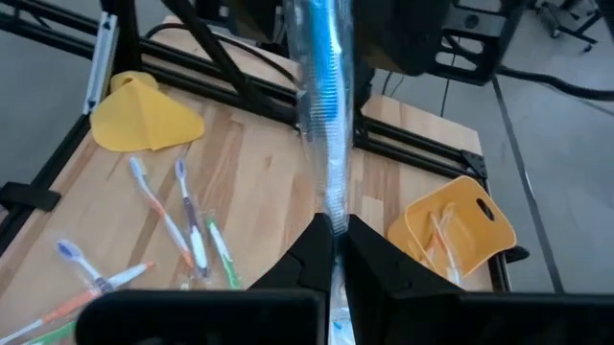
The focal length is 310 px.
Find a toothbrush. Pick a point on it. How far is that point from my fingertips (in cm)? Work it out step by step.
Where the fingertips would meet: at (337, 226), depth ~ 10.9 cm
Toothbrush: at (139, 172), depth ~ 44.7 cm
Ahead = object depth - fingertip depth = 44.7 - 10.9 = 33.8 cm
Right of the fingertips ~ -25.3 cm
Down from the fingertips ~ -2.0 cm
Distance = sqrt(ahead**2 + right**2 + down**2) = sqrt(33.8**2 + (-25.3)**2 + (-2.0)**2) = 42.3 cm
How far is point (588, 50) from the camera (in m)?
3.874
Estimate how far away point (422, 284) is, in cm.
6.0
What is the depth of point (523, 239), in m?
1.955
